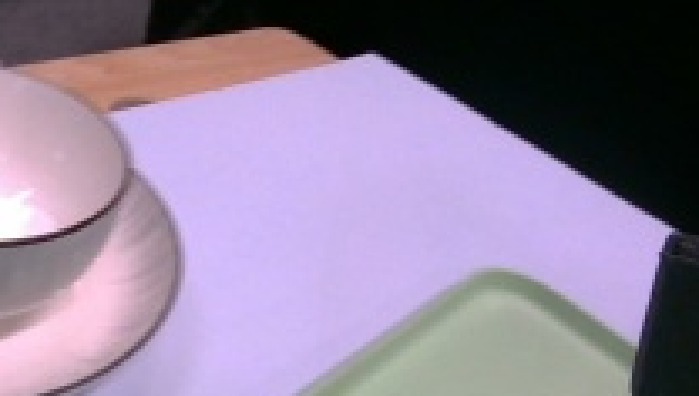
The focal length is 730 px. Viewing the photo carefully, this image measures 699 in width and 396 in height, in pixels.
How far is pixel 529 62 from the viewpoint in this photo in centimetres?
117.5

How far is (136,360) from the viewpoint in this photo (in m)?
0.278

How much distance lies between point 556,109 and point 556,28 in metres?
0.116

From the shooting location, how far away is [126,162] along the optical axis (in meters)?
0.261

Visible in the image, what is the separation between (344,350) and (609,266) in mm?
229

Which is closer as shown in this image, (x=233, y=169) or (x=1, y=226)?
(x=1, y=226)

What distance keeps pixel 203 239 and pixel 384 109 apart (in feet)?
0.822

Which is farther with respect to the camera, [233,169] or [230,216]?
[233,169]

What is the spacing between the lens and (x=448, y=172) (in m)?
0.521

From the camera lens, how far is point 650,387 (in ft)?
0.315

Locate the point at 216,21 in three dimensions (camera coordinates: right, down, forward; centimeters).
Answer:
(-29.1, -38.3, 157.8)

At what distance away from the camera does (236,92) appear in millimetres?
507

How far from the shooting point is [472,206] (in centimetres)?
49.3

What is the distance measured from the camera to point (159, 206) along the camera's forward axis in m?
0.313

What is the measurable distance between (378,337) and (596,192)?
0.955 ft

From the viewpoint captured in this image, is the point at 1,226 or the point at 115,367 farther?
the point at 1,226

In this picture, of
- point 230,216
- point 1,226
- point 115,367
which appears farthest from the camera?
point 230,216

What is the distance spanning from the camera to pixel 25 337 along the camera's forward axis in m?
0.256

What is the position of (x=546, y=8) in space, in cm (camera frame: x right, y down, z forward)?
(28.0, -27.8, 115.2)

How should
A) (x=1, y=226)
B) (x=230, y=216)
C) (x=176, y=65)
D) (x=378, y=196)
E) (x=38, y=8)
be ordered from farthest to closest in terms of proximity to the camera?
(x=38, y=8) → (x=176, y=65) → (x=378, y=196) → (x=230, y=216) → (x=1, y=226)

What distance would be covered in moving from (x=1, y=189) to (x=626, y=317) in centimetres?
34.8

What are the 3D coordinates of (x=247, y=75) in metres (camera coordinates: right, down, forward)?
(-0.083, -0.098, 0.582)

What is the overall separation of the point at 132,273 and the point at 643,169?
91.8 cm
